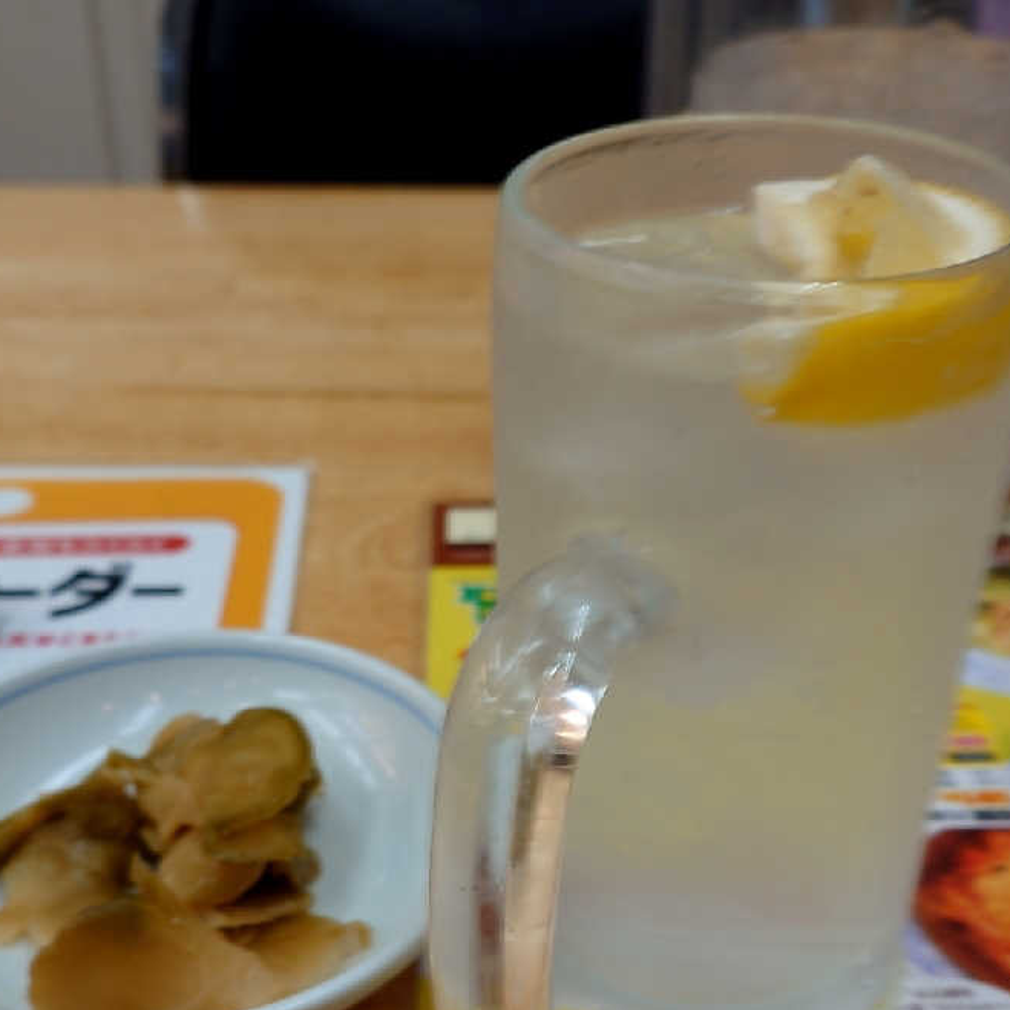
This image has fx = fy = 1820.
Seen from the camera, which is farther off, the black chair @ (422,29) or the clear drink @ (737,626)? The black chair
